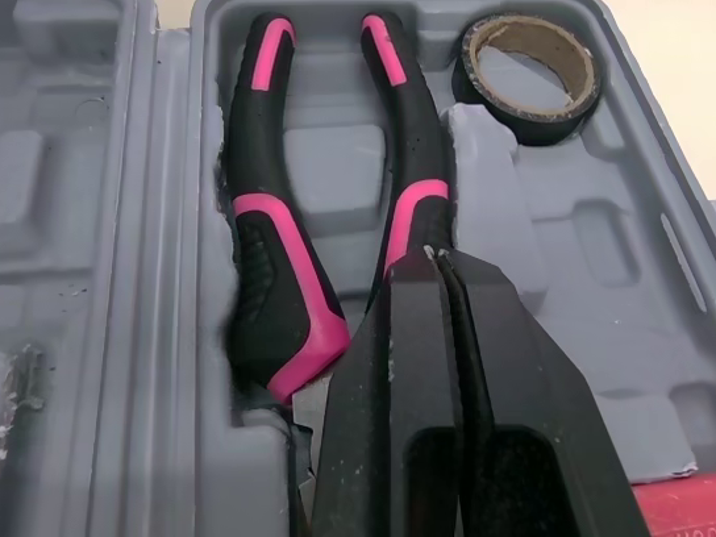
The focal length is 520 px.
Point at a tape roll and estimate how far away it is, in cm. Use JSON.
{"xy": [529, 36], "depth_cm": 15.2}
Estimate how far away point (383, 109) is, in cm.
13.8
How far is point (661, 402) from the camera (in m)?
0.102
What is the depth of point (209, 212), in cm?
11.1
